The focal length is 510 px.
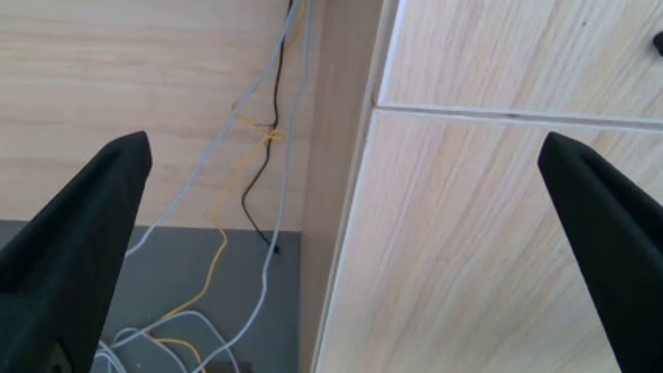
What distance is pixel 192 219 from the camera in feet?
4.090

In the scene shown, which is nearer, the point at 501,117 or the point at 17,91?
the point at 501,117

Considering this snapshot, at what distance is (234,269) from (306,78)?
1.630ft

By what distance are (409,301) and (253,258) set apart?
2.511ft

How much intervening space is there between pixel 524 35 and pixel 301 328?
0.851 metres

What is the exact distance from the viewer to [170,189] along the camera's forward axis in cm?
116.8

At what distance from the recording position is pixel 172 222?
4.110ft

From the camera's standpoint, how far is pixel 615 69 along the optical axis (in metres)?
0.296

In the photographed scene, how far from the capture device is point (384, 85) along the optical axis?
0.304 meters

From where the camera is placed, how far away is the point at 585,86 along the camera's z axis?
1.003ft

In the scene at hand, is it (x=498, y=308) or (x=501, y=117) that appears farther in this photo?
(x=498, y=308)

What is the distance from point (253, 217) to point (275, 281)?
0.158 meters

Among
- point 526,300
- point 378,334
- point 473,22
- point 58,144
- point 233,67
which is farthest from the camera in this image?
point 58,144

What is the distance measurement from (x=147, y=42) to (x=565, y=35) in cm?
77.0

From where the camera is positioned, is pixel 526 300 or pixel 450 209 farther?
pixel 526 300

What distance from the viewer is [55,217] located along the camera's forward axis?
0.322 ft

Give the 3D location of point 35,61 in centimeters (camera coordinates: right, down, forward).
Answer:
(-52.8, -22.0, 91.6)

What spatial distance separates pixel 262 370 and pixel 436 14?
3.148ft

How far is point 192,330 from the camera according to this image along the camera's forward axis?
1.114 metres

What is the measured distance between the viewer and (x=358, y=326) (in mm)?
554

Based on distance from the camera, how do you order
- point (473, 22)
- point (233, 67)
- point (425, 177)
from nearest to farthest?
point (473, 22)
point (425, 177)
point (233, 67)

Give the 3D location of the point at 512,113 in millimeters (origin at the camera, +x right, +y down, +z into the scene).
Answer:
(107, -43, 320)

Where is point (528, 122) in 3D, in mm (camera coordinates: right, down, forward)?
(119, -38, 326)
